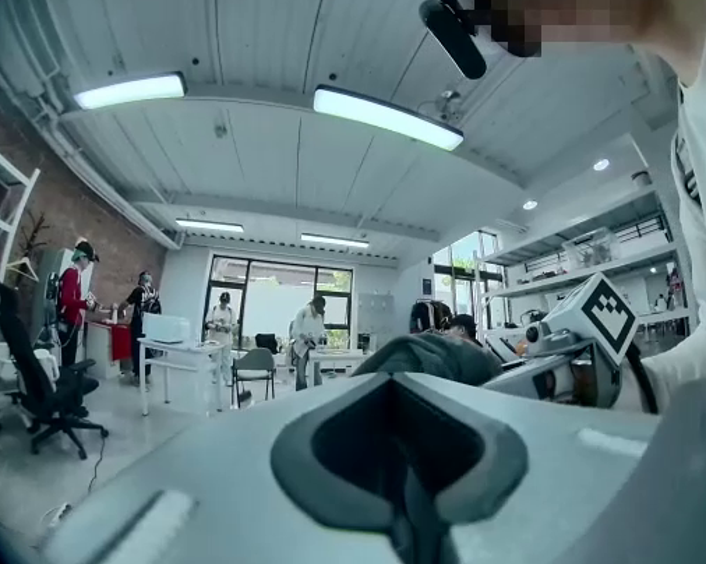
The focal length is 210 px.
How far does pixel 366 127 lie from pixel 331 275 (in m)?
4.033

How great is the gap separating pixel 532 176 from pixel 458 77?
171.2 cm

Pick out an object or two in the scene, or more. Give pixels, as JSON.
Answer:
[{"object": "garment", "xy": [427, 358]}]

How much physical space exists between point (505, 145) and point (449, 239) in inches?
85.71

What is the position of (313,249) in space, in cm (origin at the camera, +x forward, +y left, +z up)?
(532.5, 101.1, 81.8)

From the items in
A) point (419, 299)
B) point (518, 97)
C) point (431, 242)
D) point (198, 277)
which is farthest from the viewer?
point (419, 299)

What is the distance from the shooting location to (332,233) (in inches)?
173.20

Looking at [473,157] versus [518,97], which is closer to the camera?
[518,97]

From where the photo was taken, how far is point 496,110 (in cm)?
129.3

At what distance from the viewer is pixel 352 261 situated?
5452 millimetres

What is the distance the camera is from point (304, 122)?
175.3cm

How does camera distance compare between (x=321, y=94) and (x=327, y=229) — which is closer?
(x=321, y=94)

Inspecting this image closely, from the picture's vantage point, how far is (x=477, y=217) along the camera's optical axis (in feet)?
9.661

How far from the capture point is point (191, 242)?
4.547 meters

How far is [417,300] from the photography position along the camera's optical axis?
5.708 m

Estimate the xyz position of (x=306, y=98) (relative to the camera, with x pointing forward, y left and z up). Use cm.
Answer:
(142.5, 44.9, 151.6)

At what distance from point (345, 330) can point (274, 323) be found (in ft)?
5.818

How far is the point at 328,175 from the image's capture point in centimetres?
254.3
